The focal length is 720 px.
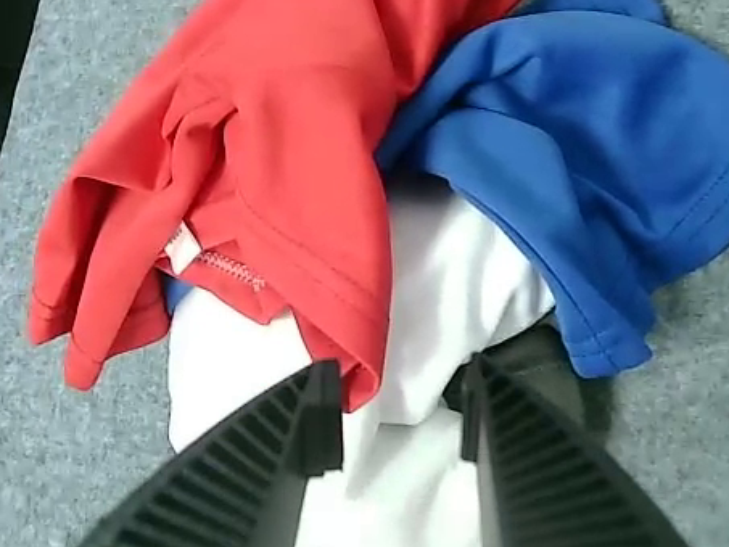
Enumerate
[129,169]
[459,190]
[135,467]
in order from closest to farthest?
[459,190] < [129,169] < [135,467]

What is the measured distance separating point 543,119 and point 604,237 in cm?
4.8

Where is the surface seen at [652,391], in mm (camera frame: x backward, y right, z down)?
(-259, 103, 42)

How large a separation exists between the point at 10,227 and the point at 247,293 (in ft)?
0.747

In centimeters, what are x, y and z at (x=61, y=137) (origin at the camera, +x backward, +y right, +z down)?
(-41.4, -17.0, -7.7)

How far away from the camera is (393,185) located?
0.251 meters

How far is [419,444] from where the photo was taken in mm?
249

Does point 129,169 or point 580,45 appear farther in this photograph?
point 129,169

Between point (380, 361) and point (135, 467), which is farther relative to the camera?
point (135, 467)

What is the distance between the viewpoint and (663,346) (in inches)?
10.22

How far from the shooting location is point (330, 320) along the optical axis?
0.673 feet

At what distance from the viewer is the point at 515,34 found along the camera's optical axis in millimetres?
243

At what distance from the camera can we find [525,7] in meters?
0.294

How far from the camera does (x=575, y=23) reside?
24.9 cm

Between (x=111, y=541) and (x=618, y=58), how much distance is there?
22.2 centimetres

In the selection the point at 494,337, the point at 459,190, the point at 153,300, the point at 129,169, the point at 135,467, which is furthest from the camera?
the point at 135,467

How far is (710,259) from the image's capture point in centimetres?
25.5

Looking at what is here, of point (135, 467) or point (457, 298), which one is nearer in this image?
point (457, 298)

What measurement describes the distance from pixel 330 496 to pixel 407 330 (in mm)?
60

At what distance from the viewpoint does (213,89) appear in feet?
0.786

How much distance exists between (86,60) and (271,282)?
266 millimetres

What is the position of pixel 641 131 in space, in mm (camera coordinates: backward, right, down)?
(-254, 98, -50)
